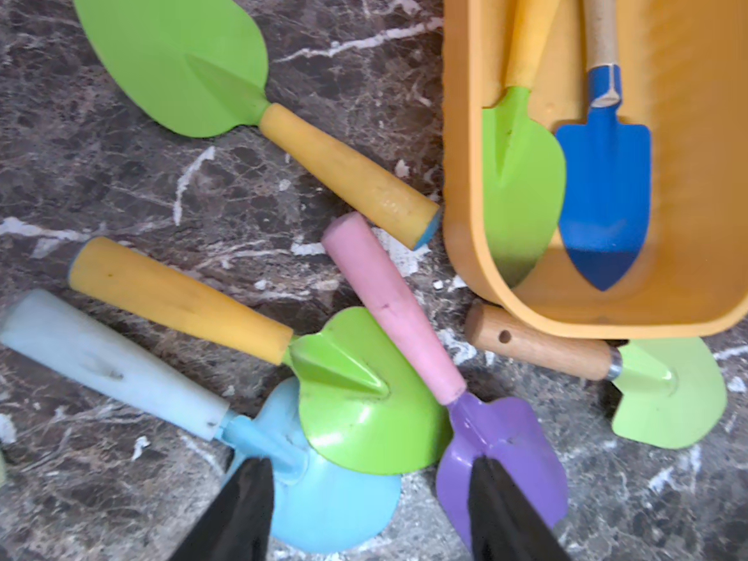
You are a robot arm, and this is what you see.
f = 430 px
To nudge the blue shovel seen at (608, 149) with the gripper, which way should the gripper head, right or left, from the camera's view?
Right.
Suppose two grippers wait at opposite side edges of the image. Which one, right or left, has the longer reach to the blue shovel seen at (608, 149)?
Left.
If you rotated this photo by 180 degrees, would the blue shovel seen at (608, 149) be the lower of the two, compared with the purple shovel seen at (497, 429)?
Yes.
